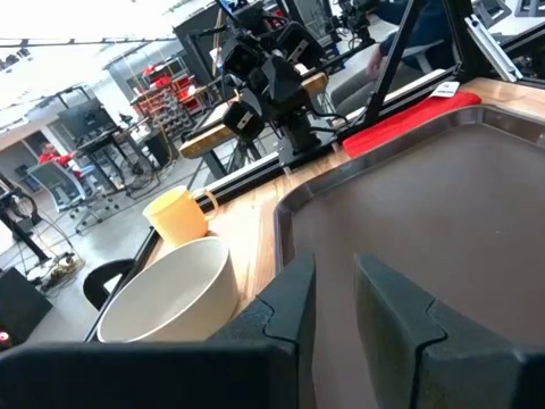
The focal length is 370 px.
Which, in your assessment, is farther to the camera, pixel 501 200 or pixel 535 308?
pixel 501 200

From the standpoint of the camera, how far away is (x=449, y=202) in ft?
1.305

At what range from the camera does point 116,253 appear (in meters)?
3.436

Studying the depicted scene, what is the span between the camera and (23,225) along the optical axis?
447.6 cm

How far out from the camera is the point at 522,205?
333 mm

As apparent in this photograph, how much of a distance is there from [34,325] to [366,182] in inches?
132.88

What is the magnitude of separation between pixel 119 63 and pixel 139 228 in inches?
107.02

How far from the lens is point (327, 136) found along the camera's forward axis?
0.739m

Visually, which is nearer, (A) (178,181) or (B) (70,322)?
(B) (70,322)

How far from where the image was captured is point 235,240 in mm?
612

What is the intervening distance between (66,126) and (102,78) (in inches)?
31.41

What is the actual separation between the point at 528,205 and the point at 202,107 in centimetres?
543.0

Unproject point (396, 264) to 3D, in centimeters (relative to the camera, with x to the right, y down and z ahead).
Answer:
(12.6, 6.0, 36.1)

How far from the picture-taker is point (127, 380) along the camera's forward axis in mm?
36

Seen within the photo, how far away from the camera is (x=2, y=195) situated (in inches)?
144.12

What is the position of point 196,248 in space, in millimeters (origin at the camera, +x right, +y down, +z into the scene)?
(-99, 58, 499)

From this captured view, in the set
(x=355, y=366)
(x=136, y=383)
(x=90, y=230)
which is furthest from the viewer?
(x=90, y=230)

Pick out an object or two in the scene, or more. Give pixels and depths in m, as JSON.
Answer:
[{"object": "tray", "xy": [485, 216], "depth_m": 0.349}]
